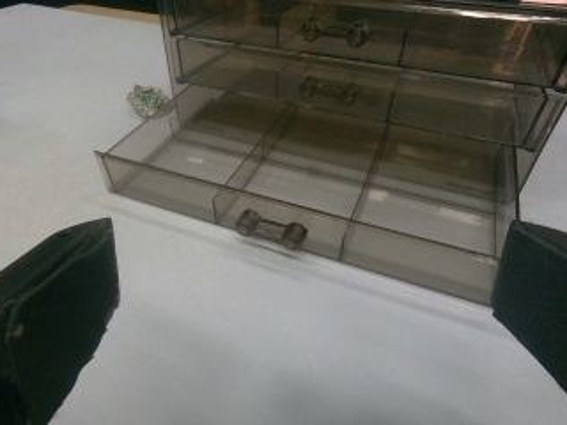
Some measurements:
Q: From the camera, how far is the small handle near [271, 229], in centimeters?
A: 19.2
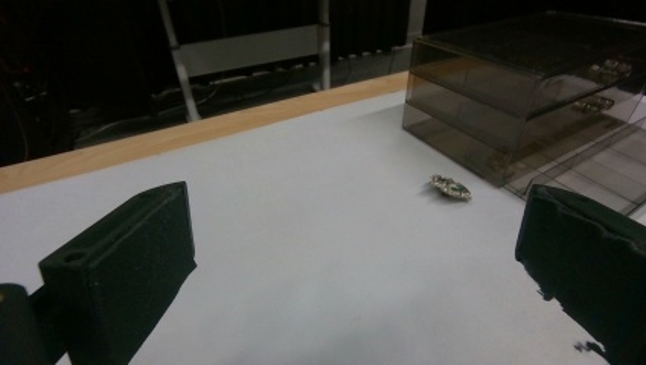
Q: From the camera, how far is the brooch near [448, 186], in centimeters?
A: 28.8
